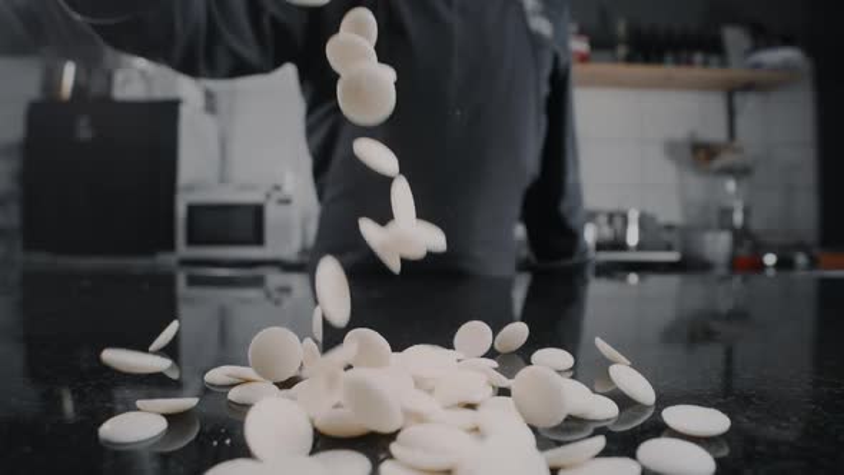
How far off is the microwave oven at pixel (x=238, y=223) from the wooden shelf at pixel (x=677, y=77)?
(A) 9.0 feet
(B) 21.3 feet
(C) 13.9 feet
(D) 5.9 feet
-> D
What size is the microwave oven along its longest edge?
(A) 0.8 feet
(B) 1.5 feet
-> B
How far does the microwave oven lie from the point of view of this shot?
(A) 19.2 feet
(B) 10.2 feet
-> B
